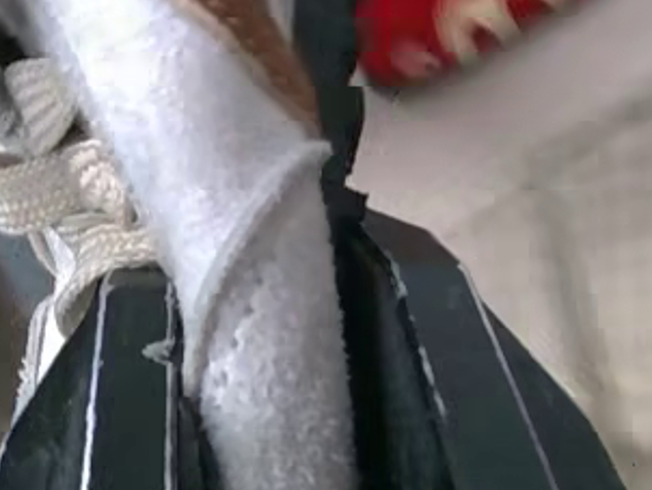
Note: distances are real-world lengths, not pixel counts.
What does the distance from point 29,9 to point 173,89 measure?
20mm

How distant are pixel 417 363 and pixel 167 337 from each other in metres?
0.02

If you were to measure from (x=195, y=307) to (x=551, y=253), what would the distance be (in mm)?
284

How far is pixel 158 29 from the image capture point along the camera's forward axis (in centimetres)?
6.7

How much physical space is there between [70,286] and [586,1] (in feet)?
1.25

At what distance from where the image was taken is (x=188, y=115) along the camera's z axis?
6.6 centimetres

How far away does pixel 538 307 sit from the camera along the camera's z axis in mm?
324

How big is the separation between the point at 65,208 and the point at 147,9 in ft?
0.10

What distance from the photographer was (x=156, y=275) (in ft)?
0.25

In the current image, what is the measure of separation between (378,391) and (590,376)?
0.25 metres

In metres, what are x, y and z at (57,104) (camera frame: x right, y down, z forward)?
(-0.028, -0.014, 0.085)

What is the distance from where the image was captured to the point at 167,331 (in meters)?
0.07

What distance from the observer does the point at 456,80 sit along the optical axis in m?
0.41

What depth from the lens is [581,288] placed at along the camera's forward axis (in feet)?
1.06

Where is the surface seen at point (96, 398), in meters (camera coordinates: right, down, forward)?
(-0.017, 0.011, 0.062)

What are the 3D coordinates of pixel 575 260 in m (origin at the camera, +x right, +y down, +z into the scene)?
(0.090, 0.005, 0.331)

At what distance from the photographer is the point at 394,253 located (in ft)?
0.26

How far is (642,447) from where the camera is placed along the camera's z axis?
29.1 cm
